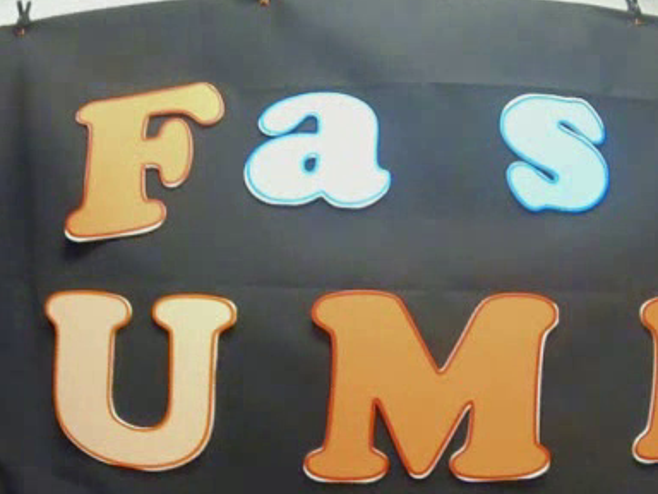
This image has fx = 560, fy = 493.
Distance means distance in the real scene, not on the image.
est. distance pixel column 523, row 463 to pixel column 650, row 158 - 567 millimeters
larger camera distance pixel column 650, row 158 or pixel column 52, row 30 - Pixel column 52, row 30
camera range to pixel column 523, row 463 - 685 millimeters
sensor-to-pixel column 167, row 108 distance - 872 millimeters
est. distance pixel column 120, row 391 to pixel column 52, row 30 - 837 millimeters
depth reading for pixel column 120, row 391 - 772 millimeters
